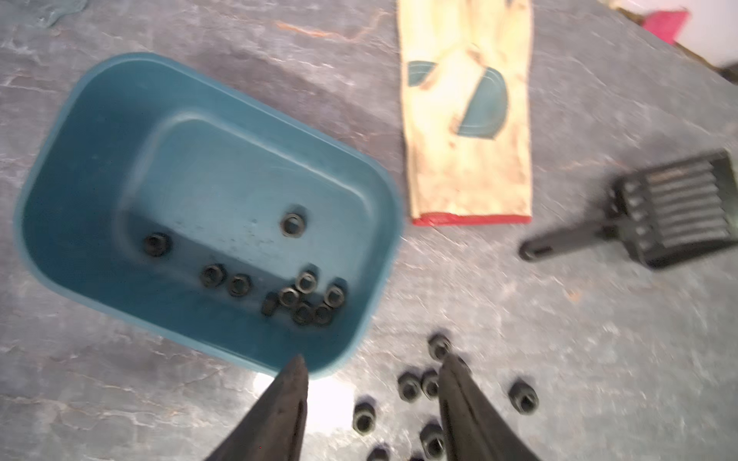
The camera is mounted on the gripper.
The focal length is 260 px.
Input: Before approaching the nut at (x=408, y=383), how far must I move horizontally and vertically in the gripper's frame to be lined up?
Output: Right: 3.7 cm, down: 15.0 cm.
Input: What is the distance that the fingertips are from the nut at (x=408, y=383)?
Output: 18.3 cm.
